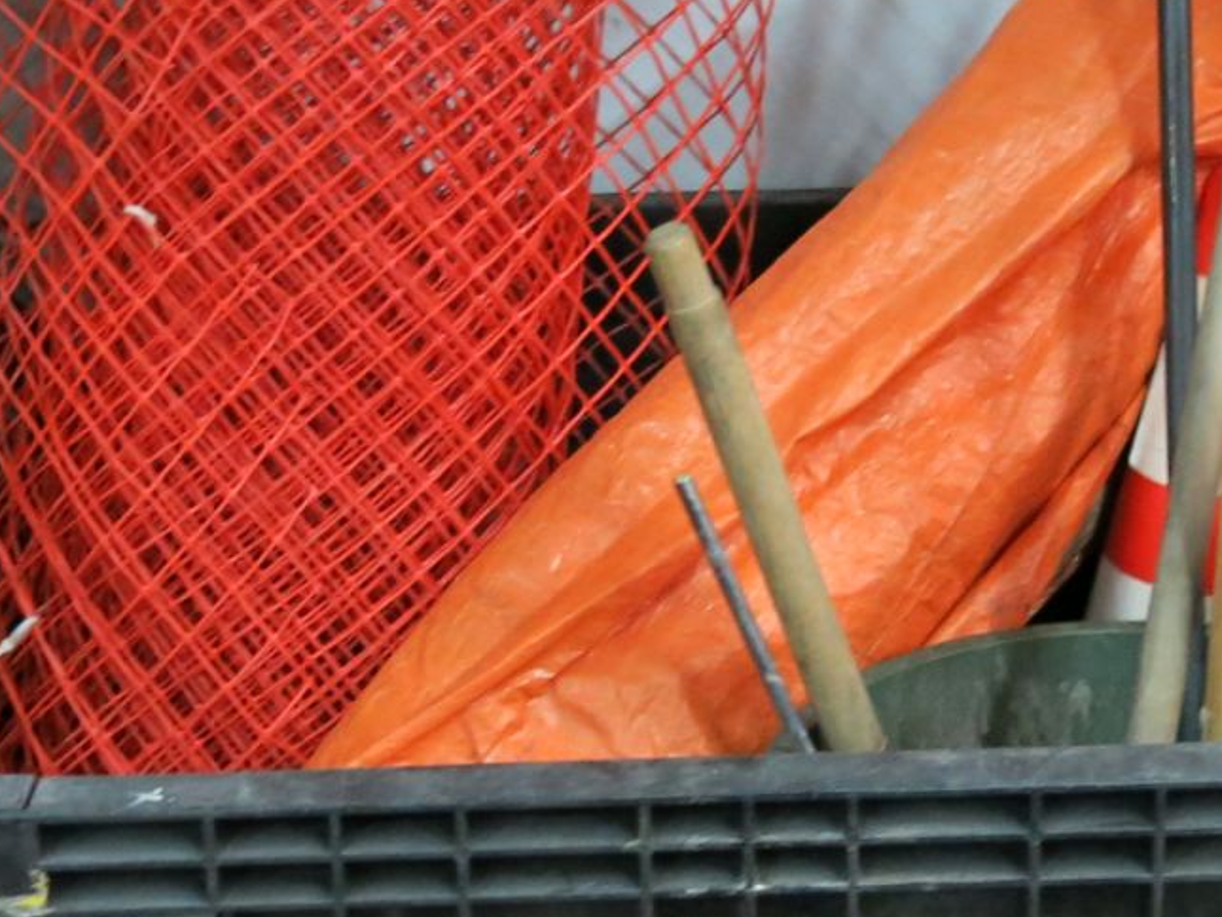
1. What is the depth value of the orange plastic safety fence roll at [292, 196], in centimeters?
211.7 centimeters
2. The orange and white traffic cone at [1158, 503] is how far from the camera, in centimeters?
213.7 centimeters
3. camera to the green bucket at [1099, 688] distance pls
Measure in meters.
2.049 meters
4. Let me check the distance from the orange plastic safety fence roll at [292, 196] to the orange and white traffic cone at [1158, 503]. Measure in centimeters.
62.0 centimeters
